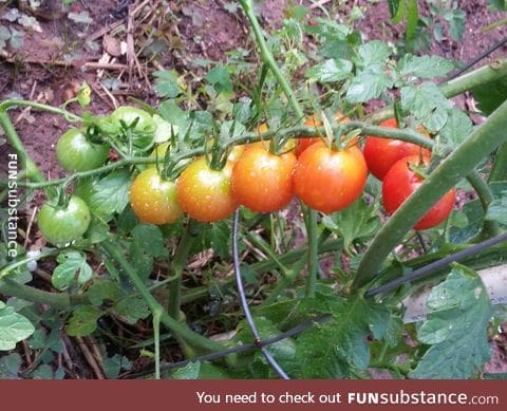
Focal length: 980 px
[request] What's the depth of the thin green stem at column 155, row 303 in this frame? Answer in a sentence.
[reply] The distance between the lens and the thin green stem at column 155, row 303 is 434 mm.
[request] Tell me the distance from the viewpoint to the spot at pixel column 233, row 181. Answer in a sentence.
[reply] The spot at pixel column 233, row 181 sits 371 mm from the camera.
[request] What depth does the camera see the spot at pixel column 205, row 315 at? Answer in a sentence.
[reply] The spot at pixel column 205, row 315 appears at a camera distance of 568 mm.
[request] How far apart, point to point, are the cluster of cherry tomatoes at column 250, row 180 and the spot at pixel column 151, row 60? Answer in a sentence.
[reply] The cluster of cherry tomatoes at column 250, row 180 and the spot at pixel column 151, row 60 sit about 302 mm from each other.
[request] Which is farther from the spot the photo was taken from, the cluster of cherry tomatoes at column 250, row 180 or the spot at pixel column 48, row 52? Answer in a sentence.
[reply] From the camera's viewpoint, the farther of the cluster of cherry tomatoes at column 250, row 180 and the spot at pixel column 48, row 52 is the spot at pixel column 48, row 52.
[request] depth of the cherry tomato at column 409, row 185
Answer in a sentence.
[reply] In this image, the depth of the cherry tomato at column 409, row 185 is roughly 357 mm.
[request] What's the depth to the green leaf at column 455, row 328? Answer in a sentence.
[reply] The z-distance from the camera to the green leaf at column 455, row 328 is 370 mm.
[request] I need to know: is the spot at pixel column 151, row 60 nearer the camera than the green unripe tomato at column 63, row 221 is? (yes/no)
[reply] No
